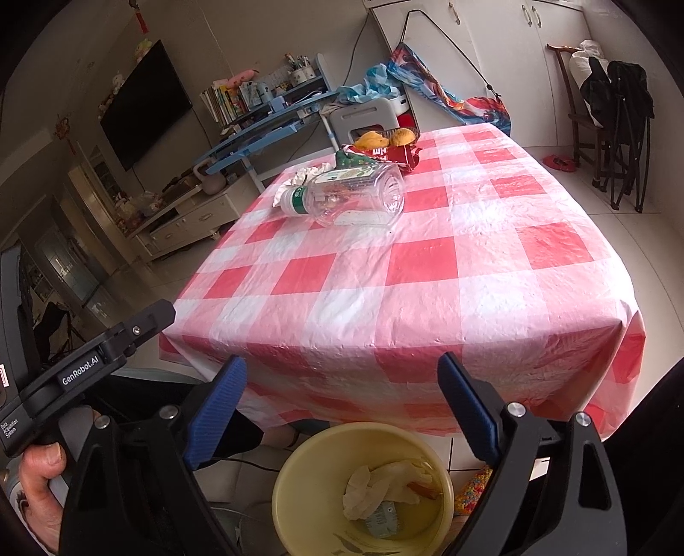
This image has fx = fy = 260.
Looking at this photo, what's the depth of the torn red snack wrapper seen at 398,155 (cm)? Digits only. If something is missing from the image, reply 'None'.

36

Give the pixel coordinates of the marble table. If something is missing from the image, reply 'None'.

None

